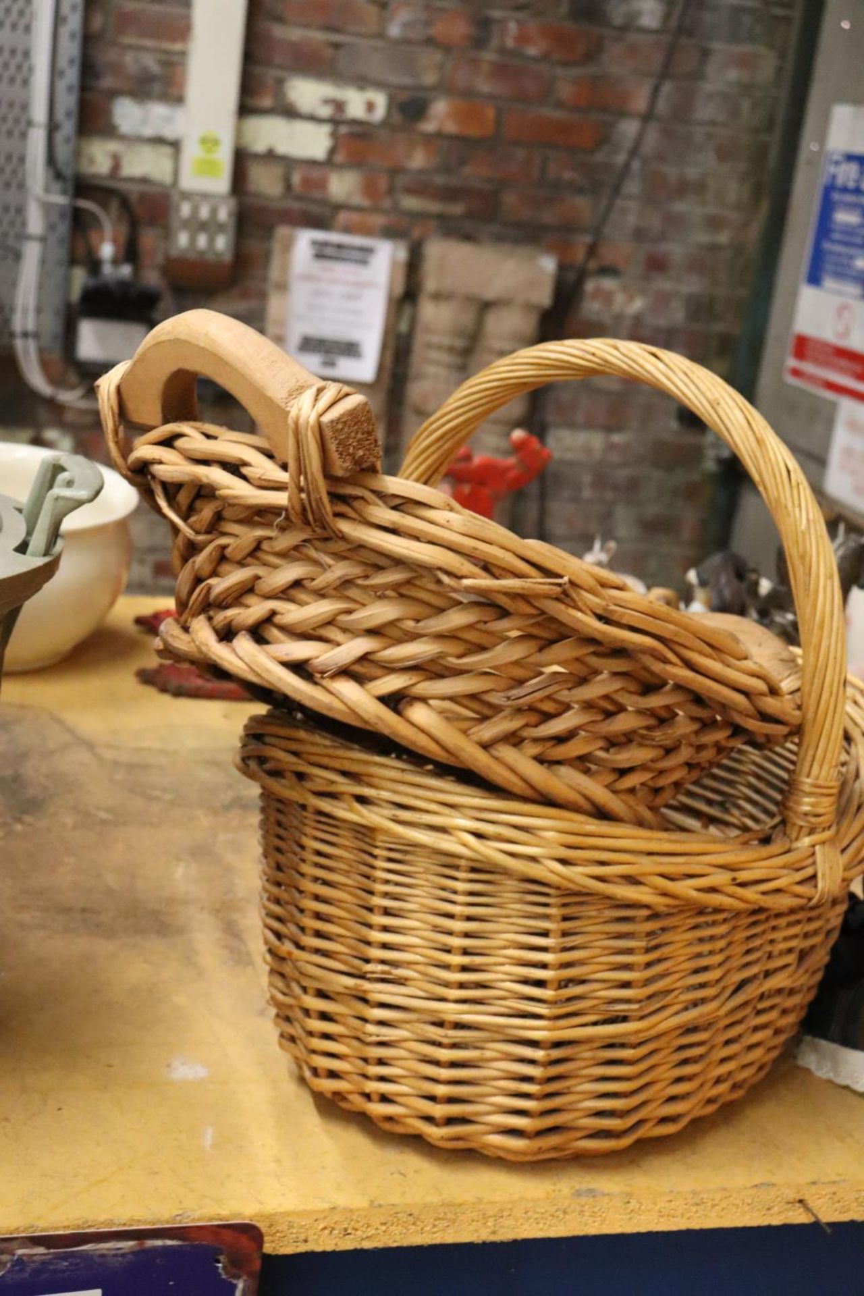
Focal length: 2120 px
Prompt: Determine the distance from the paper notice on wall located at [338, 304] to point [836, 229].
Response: approx. 96 cm

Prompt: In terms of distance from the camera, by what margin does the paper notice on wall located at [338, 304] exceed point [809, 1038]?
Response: approx. 198 cm

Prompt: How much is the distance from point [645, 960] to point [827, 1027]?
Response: approx. 33 cm

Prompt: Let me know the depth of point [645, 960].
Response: approx. 189 cm

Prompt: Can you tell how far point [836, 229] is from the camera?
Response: approx. 383 cm

